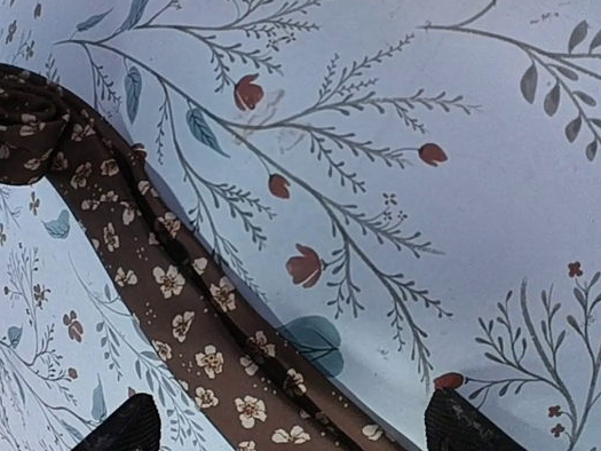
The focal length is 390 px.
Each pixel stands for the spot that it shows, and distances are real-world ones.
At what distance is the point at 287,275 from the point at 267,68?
0.207ft

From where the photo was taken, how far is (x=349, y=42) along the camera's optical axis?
10.1cm

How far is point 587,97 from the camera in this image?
3.01 inches

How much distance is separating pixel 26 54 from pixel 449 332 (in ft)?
0.830

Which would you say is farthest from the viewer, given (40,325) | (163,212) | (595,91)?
(40,325)

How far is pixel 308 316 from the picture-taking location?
11.3 centimetres

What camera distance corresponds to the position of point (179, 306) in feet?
0.406

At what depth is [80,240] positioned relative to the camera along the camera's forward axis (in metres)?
0.156

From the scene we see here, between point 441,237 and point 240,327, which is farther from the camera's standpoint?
point 240,327

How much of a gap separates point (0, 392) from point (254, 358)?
268 millimetres

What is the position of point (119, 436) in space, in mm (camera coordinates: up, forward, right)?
(-46, 69, -38)

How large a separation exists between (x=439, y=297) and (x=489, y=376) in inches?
1.06

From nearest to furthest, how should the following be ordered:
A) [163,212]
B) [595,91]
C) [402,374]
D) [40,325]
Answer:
[595,91] < [402,374] < [163,212] < [40,325]

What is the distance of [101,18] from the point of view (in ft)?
0.476

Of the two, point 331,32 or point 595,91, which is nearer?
point 595,91

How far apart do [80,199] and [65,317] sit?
7.0cm

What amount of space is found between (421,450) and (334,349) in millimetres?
42

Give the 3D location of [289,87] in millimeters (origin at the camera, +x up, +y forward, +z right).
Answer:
(40, 110, -3)

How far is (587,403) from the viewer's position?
0.262 ft

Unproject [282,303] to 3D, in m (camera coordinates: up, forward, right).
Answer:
(-0.024, 0.116, -0.005)

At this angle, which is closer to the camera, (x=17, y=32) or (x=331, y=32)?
(x=331, y=32)

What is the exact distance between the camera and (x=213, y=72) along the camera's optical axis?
121 millimetres

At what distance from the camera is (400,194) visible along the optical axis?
0.326 feet
